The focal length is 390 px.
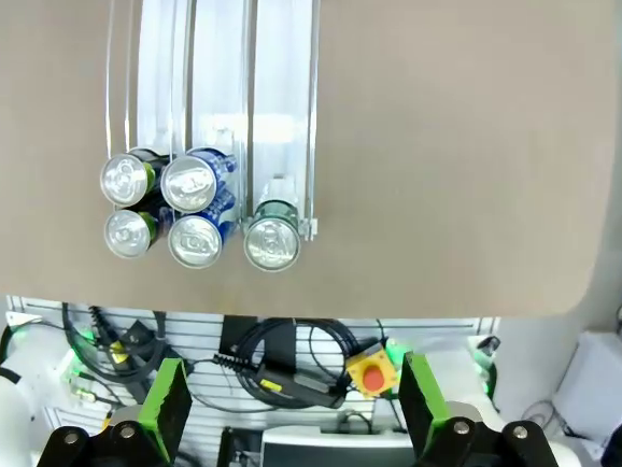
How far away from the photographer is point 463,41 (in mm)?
434

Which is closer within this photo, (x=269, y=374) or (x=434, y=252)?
(x=434, y=252)

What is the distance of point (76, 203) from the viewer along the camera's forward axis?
478 mm

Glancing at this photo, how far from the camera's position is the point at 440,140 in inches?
18.54

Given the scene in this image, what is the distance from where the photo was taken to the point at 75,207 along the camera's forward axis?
0.479 m

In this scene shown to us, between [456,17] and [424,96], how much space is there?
0.389 feet

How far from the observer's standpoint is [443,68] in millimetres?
444

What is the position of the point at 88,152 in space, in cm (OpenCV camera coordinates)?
(-29.6, -11.1, 45.9)

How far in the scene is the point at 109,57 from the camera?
16.68 inches

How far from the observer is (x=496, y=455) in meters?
0.080

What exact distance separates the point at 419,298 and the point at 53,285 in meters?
0.552

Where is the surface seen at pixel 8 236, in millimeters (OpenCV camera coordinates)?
(-477, 1, 486)

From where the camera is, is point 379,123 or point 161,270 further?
point 161,270

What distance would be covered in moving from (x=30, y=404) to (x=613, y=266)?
2289 millimetres

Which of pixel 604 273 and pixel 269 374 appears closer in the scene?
pixel 269 374

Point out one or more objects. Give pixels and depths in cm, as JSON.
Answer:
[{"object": "red stop button", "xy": [368, 374], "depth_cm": 62.7}]

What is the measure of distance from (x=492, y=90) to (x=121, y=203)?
18.26 inches

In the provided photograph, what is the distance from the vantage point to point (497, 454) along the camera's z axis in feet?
0.265
